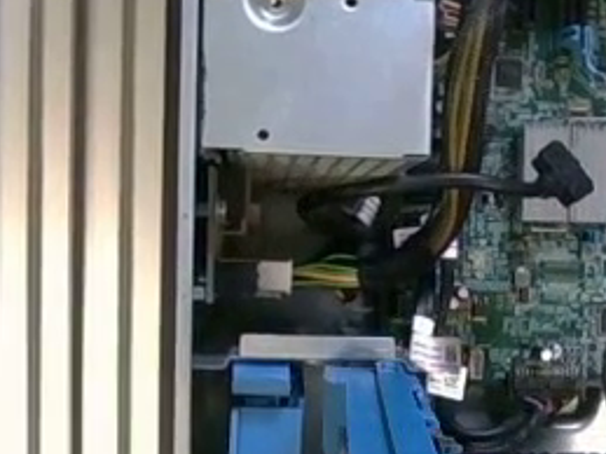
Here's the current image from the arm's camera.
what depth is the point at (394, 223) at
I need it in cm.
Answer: 40.0 cm.
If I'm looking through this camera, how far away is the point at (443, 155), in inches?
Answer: 12.9 in.
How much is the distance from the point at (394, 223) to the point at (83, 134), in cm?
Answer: 14.5 cm.
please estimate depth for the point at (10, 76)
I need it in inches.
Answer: 16.5 in.
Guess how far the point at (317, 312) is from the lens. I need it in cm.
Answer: 33.2 cm.
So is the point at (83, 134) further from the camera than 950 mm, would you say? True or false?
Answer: False.
